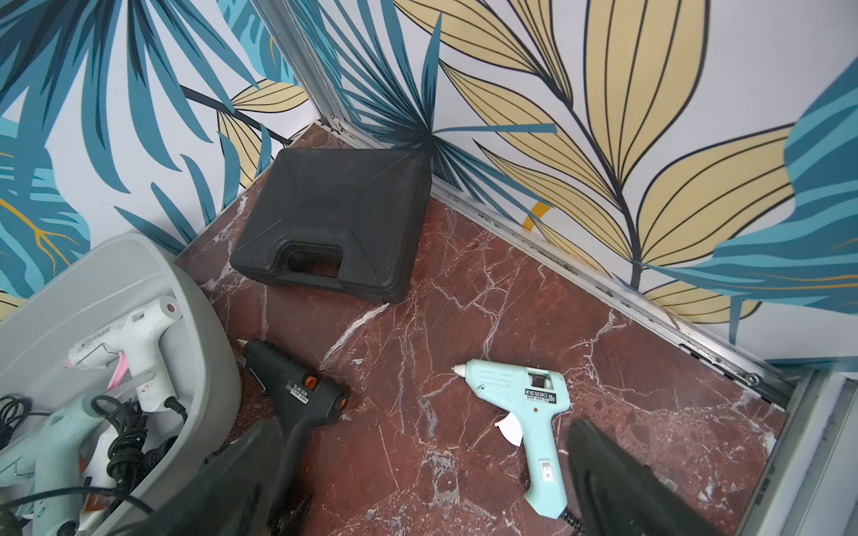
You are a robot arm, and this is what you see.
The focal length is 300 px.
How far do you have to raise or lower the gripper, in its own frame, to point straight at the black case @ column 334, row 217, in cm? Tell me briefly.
Move the gripper 3.2 centimetres down.
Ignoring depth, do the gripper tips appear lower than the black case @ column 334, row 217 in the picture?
Yes.
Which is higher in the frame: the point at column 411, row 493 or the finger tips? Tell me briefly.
In the frame, the finger tips appear higher than the point at column 411, row 493.
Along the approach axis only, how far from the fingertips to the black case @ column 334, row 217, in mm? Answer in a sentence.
The fingertips would draw even with the black case @ column 334, row 217 after a forward move of 297 millimetres.
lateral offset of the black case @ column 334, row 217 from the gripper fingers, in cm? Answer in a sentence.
The off-center distance of the black case @ column 334, row 217 from the gripper centerline is 11.2 centimetres to the left.
